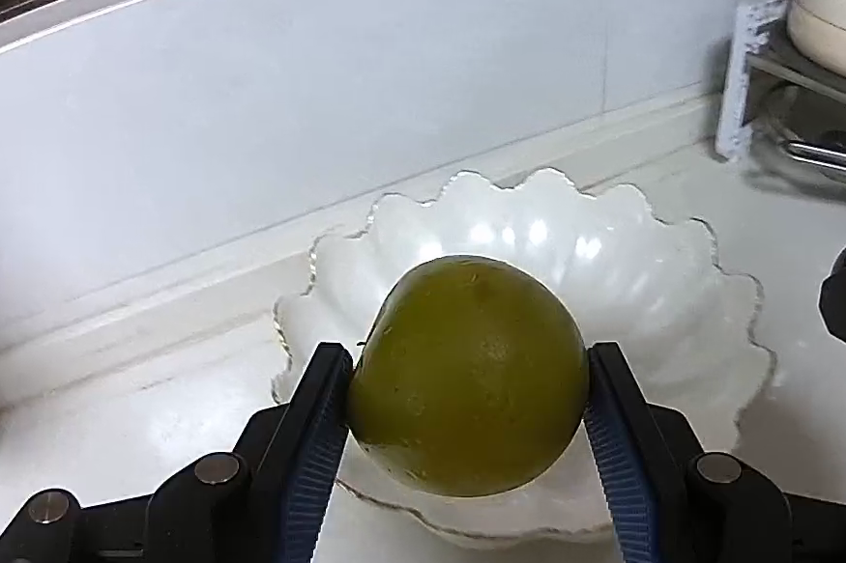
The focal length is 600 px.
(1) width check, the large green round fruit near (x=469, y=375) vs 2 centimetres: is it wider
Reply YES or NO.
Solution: YES
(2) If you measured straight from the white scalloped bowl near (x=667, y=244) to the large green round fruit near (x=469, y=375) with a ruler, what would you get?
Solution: ~33 centimetres
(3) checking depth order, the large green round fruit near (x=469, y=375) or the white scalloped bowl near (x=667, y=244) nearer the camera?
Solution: the large green round fruit
